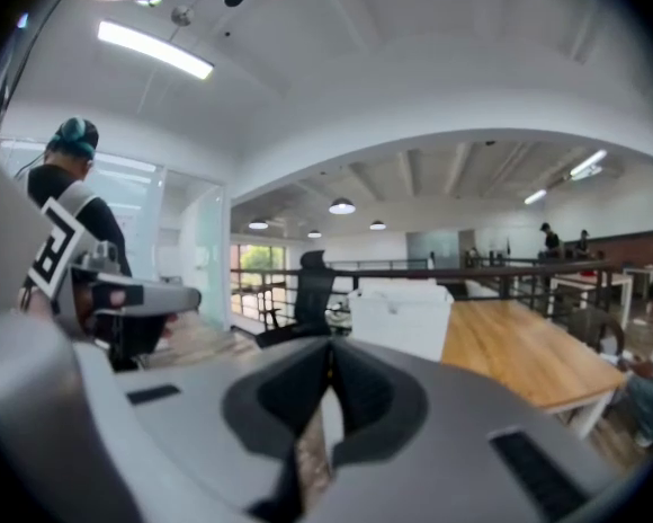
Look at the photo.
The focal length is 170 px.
| farther from viewpoint the spot at pixel [436, 134] vs the spot at pixel [325, 138] | The spot at pixel [325, 138] |
| the spot at pixel [459, 174] range from camera | 371 centimeters |
| line length the spot at pixel [325, 138] to the spot at pixel [459, 174] | 448 centimeters |
| farther one between the spot at pixel [232, 196] and the spot at pixel [413, 179] | The spot at pixel [413, 179] |
